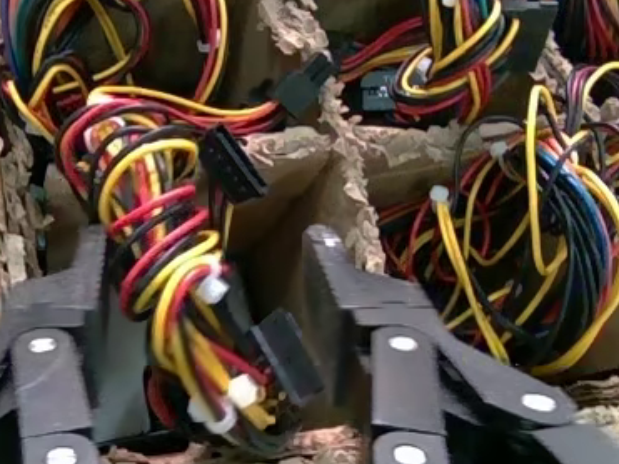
Between pixel (534, 29) and pixel (432, 358), which is at greater depth? Return JSON.
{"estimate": "pixel (534, 29)"}
camera to pixel (523, 64) distance pls
In mm, please. Return JSON.
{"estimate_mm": 240}
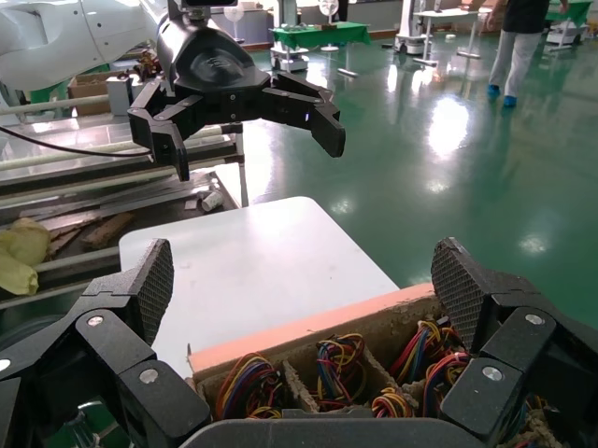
Between pixel (519, 72) and the box seen at (314, 327), which is at greater depth? Return JSON.
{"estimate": "pixel (519, 72)"}
camera to pixel (140, 304) distance pls
In mm, please. Return JSON.
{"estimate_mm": 111}
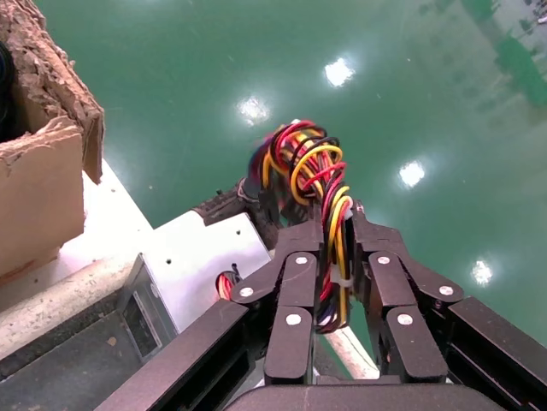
Between pixel (337, 68) and pixel (65, 96), which is at greater depth? Return JSON.
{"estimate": "pixel (337, 68)"}
camera to pixel (301, 56) distance pls
In mm, please. Return JSON.
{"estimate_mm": 1869}
